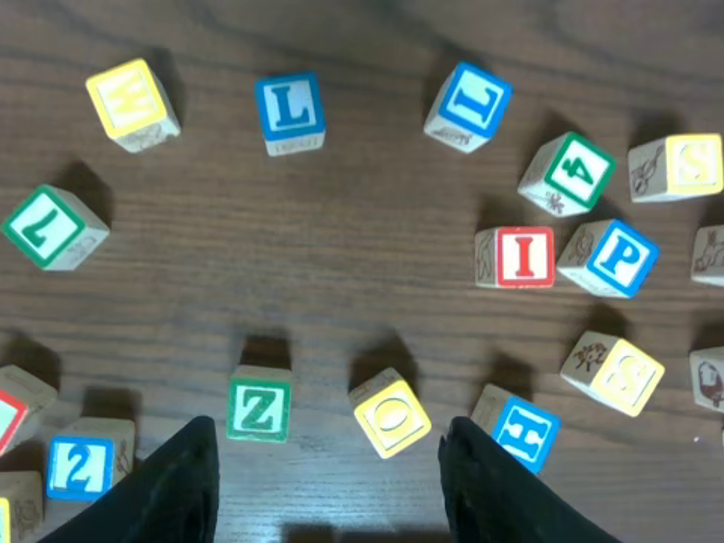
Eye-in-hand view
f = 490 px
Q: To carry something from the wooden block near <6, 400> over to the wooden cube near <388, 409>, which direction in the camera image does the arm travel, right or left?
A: Right
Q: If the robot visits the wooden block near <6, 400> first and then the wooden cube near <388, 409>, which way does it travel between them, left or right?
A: Right
